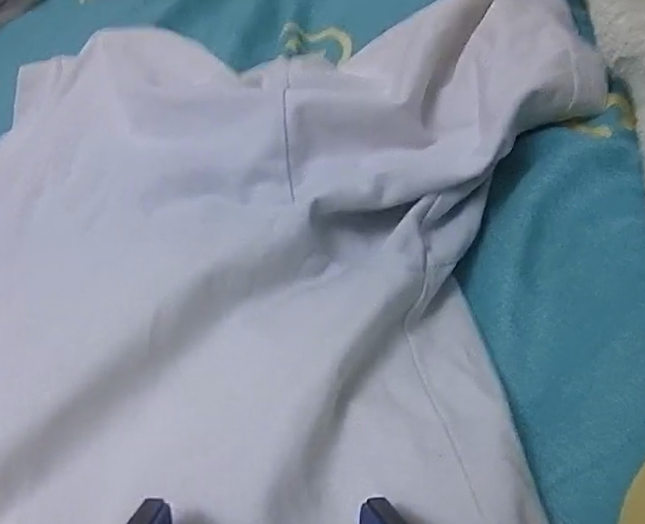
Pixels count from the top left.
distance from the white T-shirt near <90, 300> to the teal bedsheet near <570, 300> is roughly sixteen centimetres
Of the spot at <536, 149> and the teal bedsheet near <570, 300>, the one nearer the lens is the teal bedsheet near <570, 300>.
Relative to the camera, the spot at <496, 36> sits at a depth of twenty-eight centimetres.
